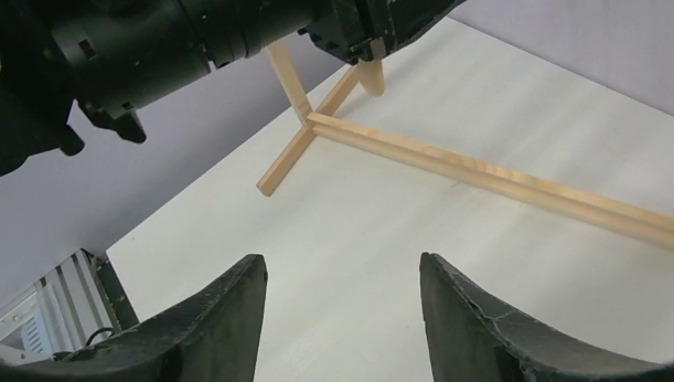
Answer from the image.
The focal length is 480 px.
Prompt: What's the camera depth reading for the surface at (400, 218)? Report lengths in centimeters. Round it.
Response: 64 centimeters

Prompt: I want to know how far the surface at (346, 273) is from the camera. Report lengths in centimeters. Round it.
Response: 61 centimeters

Prompt: I wonder if the surface at (570, 200) is further away from the camera than the surface at (559, 80). Return a boolean.
Response: false

Prompt: In the actual world, the surface at (247, 140) is how far from the surface at (400, 218)? Report lengths in centimeters. Round it.
Response: 32 centimeters

Prompt: i need the depth for the surface at (39, 106)
Report lengths in centimeters. Round it.
Response: 20 centimeters

Prompt: Compute the depth of the surface at (247, 140) in camera coordinates. Report lengths in centimeters. Round it.
Response: 82 centimeters

Prompt: What is the depth value of the surface at (45, 231)? Report lengths in centimeters. Round it.
Response: 74 centimeters

